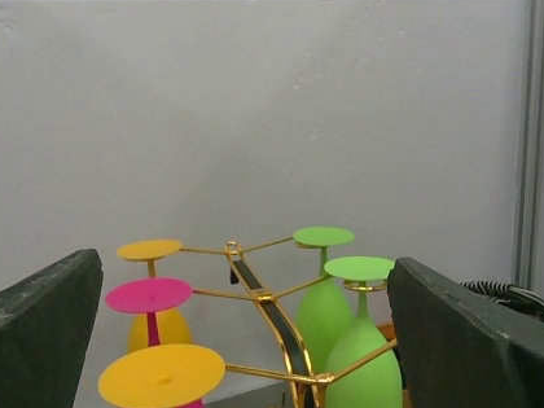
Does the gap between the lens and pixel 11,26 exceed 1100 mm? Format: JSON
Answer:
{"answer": false}
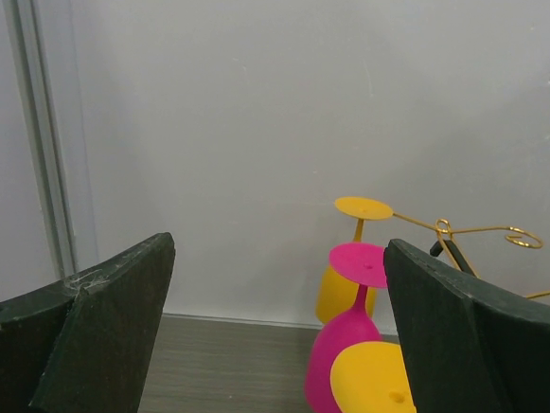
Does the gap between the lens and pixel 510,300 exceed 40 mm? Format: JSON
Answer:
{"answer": true}
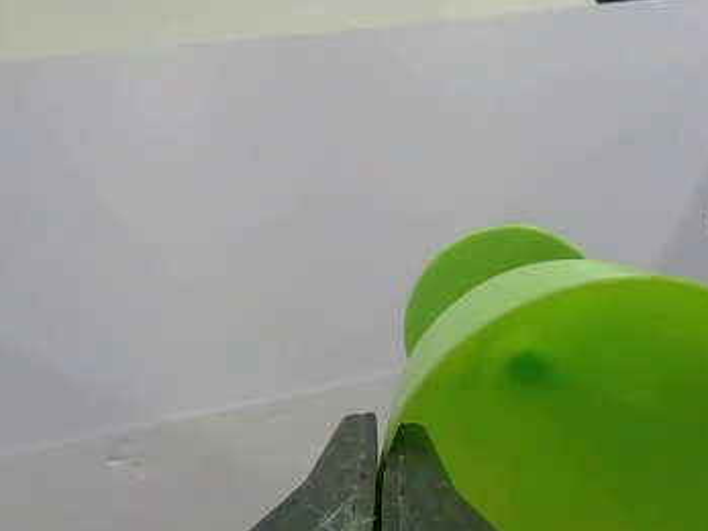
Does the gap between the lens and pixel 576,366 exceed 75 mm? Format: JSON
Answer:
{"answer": true}
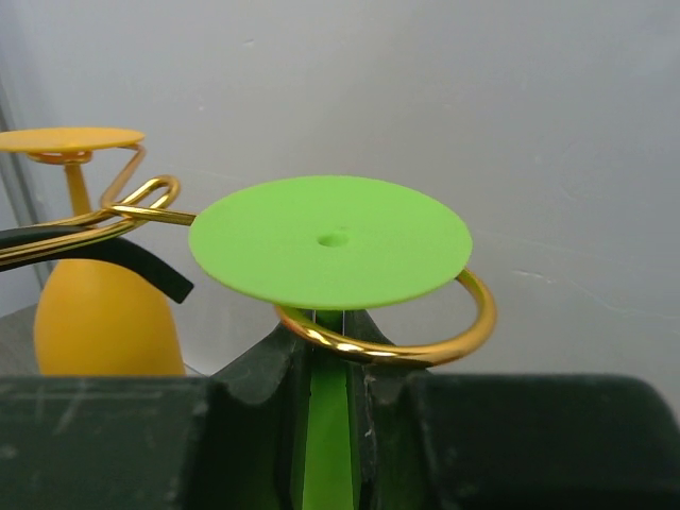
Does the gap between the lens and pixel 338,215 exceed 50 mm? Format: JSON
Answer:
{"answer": true}
